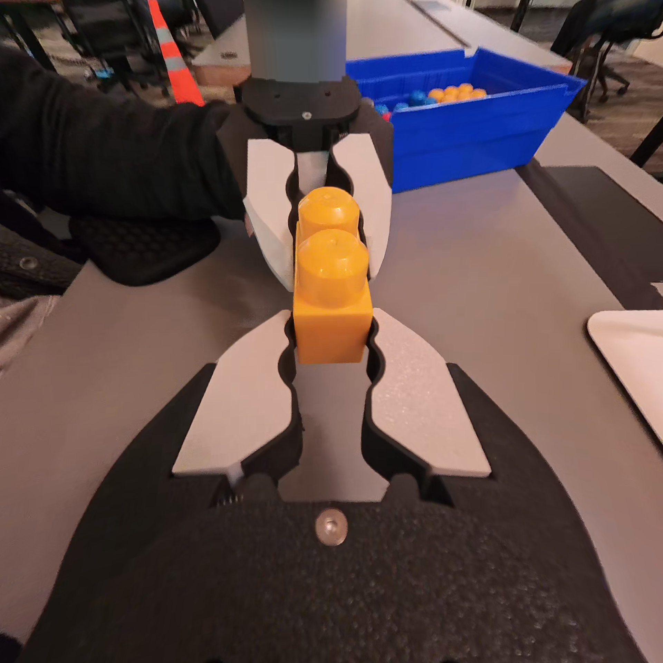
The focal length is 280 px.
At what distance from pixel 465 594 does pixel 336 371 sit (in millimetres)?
191

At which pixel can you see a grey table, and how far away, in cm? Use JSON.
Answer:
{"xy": [484, 269], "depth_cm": 30.3}

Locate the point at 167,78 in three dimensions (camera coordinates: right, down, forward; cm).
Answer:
(-175.5, -270.7, 297.3)

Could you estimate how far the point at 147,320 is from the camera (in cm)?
26.2

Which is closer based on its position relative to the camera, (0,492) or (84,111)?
(0,492)

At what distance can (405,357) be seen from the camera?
0.316 feet

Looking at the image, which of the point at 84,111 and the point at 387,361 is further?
the point at 84,111

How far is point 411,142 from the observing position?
1.085ft

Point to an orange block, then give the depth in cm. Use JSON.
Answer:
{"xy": [332, 323], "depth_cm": 10.9}

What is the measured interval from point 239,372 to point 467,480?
6.9 cm

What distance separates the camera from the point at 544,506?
56 millimetres

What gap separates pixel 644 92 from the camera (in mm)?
2835

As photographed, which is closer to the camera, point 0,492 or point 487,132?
point 0,492

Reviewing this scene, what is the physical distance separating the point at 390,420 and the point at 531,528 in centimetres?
3.3

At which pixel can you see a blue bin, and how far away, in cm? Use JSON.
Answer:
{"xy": [466, 143], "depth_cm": 36.2}

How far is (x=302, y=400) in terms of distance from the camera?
21.8cm

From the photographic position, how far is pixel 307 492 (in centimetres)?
18.2

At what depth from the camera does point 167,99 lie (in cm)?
267.4

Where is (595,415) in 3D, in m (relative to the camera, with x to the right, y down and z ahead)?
(0.200, 0.064, 0.211)

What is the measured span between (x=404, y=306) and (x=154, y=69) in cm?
414.0
